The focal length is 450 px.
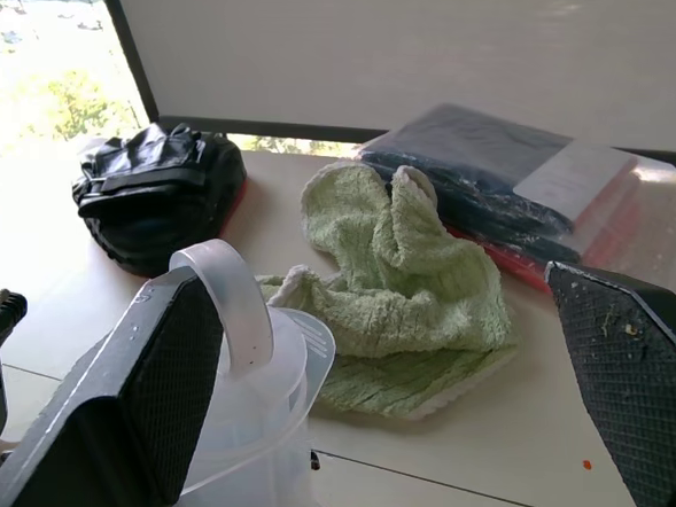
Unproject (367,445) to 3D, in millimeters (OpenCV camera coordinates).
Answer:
(21, 135, 310)

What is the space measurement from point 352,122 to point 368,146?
1.032 feet

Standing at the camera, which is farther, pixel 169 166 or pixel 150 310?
pixel 169 166

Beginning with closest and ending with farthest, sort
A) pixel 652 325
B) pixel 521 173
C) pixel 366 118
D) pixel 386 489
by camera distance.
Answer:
pixel 652 325
pixel 386 489
pixel 521 173
pixel 366 118

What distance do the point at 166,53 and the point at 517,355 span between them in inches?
30.87

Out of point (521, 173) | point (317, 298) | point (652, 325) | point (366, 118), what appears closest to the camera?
point (652, 325)

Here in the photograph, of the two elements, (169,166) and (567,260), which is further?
(169,166)

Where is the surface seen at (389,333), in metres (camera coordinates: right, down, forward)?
(0.038, 0.059, 0.327)

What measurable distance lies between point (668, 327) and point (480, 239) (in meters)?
0.366

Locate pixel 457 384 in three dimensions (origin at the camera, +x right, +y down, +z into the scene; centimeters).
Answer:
(9.0, 9.9, 33.5)

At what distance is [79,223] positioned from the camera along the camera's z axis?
55.4 cm

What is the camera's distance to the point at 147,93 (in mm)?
872

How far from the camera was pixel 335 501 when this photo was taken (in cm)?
28.3

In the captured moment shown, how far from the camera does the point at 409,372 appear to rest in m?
0.342

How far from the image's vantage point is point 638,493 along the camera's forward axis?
70 millimetres

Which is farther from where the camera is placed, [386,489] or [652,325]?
[386,489]

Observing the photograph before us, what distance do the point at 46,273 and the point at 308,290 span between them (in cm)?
33.4

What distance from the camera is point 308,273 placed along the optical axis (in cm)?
34.6

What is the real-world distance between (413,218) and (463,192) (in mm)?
66

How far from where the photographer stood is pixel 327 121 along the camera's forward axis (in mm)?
792

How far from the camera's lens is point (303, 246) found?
482 mm

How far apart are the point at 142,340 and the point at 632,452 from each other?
79 mm

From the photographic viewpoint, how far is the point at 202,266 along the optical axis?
0.084 m
